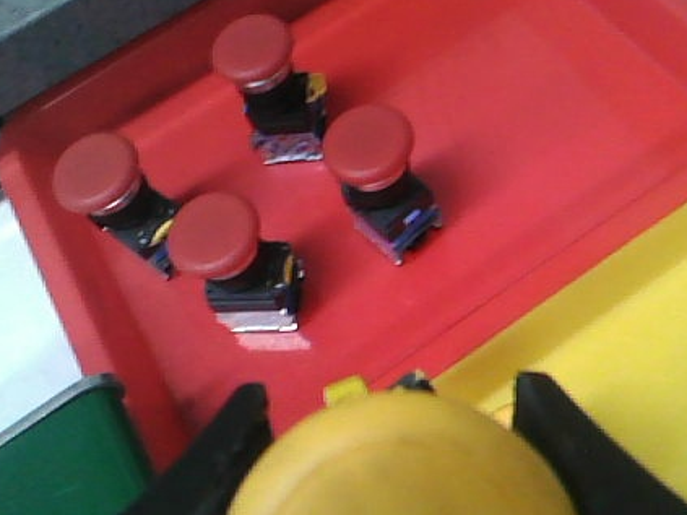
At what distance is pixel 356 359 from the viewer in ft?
1.187

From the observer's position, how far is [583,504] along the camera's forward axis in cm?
8.1

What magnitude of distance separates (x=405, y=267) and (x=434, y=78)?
0.366ft

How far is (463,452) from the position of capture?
0.284 ft

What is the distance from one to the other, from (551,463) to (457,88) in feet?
1.131

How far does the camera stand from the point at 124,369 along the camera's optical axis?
35.8 cm

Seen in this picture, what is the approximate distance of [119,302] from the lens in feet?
1.297

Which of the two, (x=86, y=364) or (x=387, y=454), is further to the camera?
(x=86, y=364)

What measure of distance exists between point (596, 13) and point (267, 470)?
0.387 m

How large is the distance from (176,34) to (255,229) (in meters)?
0.160

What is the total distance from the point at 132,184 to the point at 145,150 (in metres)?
0.104

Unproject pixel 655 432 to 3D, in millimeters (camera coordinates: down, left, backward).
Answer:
(70, -125, -320)

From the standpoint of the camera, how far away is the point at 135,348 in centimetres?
37.8

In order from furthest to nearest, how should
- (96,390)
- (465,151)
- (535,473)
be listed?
(465,151)
(96,390)
(535,473)

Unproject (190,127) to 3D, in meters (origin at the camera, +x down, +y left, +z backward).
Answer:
(-0.072, 0.084, -0.443)

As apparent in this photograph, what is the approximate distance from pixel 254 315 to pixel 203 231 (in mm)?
56

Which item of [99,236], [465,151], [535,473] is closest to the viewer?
[535,473]

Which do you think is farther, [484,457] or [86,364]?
[86,364]

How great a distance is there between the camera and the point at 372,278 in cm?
37.6

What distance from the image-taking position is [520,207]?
0.375 m

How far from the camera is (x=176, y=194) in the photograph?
424 millimetres

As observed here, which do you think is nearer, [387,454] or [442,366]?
[387,454]

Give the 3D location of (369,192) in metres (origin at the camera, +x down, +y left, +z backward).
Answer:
(-0.027, -0.011, -0.329)
